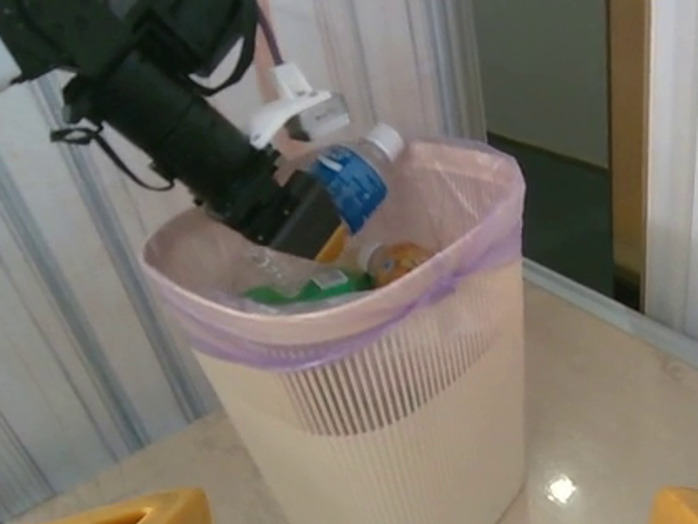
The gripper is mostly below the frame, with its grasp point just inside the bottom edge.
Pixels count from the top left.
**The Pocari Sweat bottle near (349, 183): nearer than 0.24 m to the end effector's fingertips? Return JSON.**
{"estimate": false}

